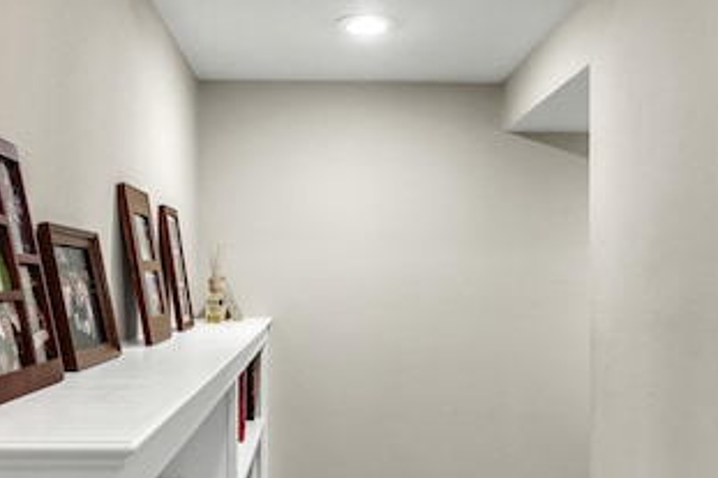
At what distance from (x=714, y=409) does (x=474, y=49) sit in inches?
69.5

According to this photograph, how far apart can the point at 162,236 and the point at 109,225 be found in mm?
521

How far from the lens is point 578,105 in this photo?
3.00 meters

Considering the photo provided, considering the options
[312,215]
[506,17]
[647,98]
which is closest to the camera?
[647,98]

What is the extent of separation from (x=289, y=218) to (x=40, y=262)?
219 centimetres

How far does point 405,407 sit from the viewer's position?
3.44m

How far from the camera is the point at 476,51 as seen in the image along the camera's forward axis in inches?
120

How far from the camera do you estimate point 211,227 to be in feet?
11.3

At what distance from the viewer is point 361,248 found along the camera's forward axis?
11.4ft

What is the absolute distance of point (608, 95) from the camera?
7.45 ft

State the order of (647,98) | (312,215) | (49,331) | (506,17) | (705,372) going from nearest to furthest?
(49,331) → (705,372) → (647,98) → (506,17) → (312,215)

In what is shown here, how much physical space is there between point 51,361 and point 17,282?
13 centimetres

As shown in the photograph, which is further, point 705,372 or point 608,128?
point 608,128

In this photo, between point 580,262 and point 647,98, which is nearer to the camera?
point 647,98

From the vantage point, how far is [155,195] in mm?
2552

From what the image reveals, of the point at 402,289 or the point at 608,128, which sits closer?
the point at 608,128

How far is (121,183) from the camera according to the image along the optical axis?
2054 mm

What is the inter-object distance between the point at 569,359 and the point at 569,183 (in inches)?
30.1

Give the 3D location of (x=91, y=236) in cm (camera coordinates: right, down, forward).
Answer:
(-55, 0, 164)

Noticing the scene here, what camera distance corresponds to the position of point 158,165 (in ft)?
8.43

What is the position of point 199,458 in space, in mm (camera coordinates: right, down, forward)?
(-367, 506, 1785)

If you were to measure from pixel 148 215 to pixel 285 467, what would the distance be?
156cm

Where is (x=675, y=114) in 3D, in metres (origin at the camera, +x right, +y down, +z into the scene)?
(0.70, -0.27, 1.83)
